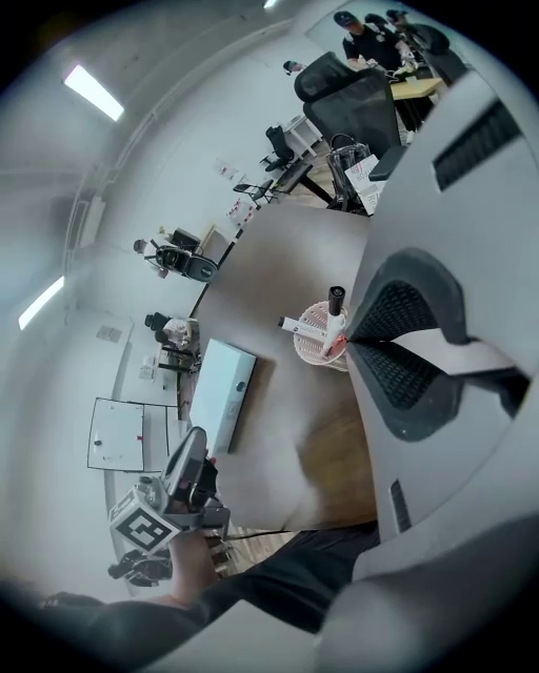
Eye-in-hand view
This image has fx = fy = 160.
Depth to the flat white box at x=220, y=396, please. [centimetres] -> ~41.3 cm
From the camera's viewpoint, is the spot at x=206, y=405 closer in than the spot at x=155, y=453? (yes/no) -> yes
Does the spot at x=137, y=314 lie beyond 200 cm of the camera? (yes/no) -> yes
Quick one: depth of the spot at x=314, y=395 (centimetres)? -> ~28.7 cm
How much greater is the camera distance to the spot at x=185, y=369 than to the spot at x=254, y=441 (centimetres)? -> ~268.5 cm
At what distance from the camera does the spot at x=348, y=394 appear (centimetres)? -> ~24.1 cm
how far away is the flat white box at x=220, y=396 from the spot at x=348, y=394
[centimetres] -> ~32.3 cm
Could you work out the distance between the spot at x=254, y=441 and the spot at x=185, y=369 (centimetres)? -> ~317.9 cm
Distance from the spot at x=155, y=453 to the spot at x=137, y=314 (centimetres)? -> ~334.6 cm
